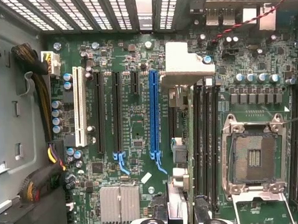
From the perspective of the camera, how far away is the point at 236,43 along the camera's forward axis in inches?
11.03

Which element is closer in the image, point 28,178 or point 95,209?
point 28,178

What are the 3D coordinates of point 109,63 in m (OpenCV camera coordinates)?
(-0.044, -0.053, 0.288)

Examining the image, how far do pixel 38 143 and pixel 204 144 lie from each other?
7.08 inches

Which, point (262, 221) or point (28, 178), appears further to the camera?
point (262, 221)

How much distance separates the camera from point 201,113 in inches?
11.15

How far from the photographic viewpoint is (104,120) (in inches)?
11.27

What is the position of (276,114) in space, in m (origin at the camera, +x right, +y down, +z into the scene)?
(0.148, 0.003, 0.284)

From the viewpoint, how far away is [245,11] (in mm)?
257

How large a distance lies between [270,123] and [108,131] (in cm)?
18.5

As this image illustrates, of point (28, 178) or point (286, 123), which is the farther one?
point (286, 123)

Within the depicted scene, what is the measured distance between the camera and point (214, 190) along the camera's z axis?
284mm

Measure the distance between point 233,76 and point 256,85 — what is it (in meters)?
0.03

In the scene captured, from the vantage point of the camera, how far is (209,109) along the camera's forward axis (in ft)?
0.93

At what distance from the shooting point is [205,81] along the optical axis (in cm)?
27.1

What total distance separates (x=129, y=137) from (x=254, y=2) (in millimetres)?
191

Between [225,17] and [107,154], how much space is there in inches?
7.73

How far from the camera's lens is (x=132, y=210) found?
0.28 m

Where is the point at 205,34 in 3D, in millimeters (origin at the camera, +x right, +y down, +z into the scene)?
(63, -86, 283)

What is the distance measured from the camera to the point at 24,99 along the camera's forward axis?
25.0cm

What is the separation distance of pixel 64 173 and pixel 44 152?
0.03m
